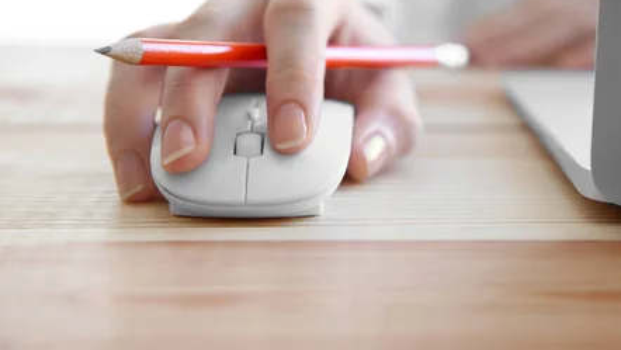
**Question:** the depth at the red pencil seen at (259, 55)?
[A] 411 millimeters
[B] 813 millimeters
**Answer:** A

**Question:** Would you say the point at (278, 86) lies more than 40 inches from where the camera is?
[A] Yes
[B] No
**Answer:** B

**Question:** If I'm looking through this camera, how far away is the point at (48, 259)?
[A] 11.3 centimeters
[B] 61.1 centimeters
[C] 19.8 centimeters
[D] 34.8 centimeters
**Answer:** D

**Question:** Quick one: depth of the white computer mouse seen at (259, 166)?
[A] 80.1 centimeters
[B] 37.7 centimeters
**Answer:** B

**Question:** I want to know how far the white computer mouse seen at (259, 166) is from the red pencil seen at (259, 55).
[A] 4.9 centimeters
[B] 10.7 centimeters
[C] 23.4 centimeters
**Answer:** A

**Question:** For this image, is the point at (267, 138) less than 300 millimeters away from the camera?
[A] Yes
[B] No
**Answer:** B

